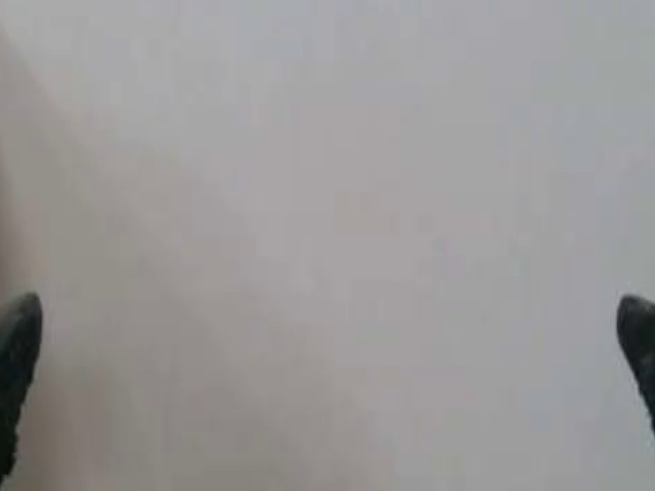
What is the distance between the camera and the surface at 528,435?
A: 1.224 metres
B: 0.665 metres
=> B
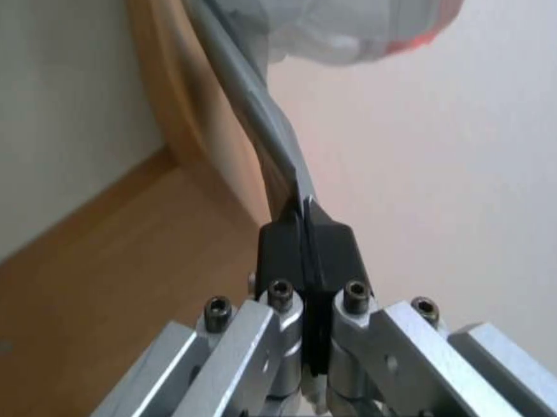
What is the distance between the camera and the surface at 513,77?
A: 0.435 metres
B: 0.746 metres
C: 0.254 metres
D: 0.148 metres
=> A
